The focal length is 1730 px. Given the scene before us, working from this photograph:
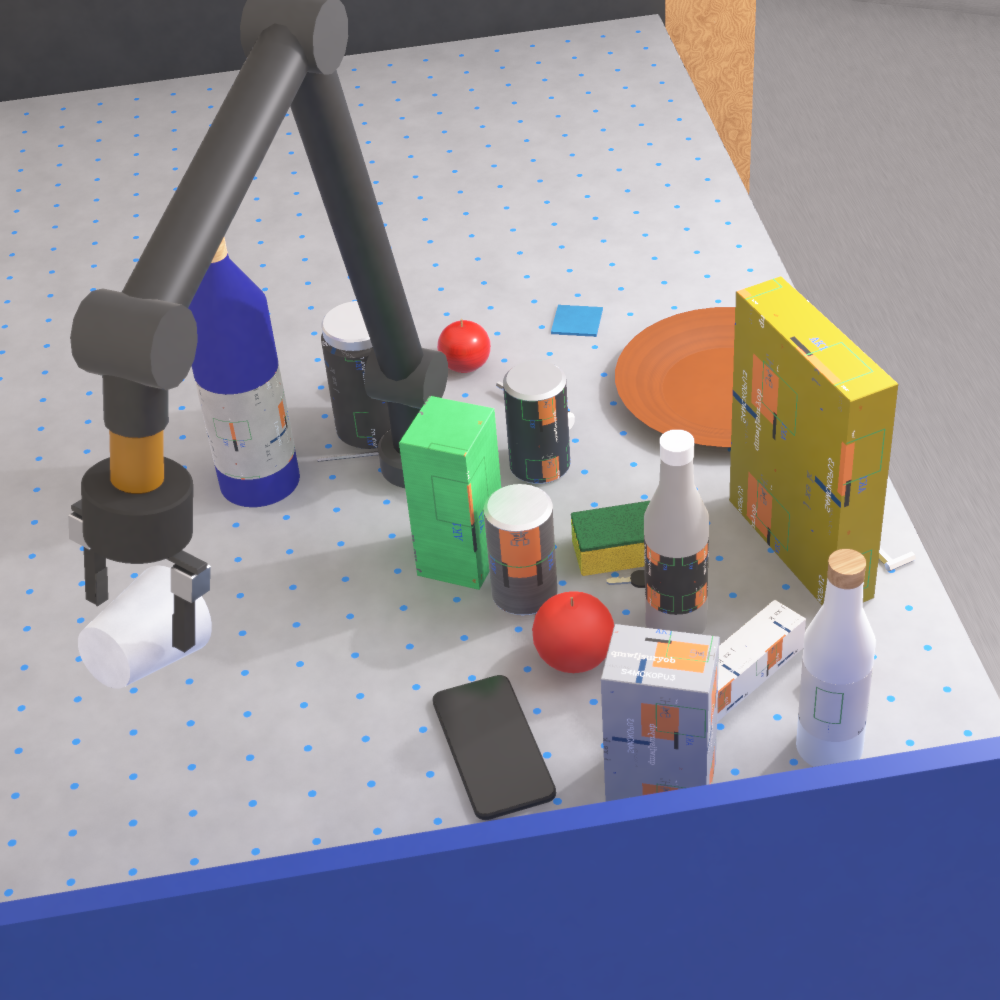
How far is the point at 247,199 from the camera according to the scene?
231.7cm

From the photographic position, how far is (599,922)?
132.7cm

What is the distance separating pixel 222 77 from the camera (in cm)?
257.7

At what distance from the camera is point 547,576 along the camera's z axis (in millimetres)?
1680

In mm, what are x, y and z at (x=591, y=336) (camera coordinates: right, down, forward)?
(108, -193, 2040)

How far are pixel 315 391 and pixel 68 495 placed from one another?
1.002ft

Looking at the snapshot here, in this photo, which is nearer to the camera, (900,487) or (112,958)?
(112,958)

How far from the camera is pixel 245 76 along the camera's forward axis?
4.492 feet

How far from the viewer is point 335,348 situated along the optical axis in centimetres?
182.8

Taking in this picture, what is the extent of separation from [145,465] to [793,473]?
651mm

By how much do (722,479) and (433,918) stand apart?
0.702 metres

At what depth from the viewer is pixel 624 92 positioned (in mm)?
2465

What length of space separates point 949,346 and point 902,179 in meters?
0.569

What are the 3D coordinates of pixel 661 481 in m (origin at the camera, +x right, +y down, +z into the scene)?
(0.146, -0.017, 1.558)

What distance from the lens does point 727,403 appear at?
1.925 metres

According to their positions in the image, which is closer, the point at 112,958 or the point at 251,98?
the point at 112,958

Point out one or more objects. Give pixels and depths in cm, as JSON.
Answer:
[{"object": "tile", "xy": [577, 320], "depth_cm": 205.9}, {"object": "cup", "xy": [138, 632], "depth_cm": 137.1}]

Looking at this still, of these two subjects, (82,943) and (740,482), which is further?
(740,482)
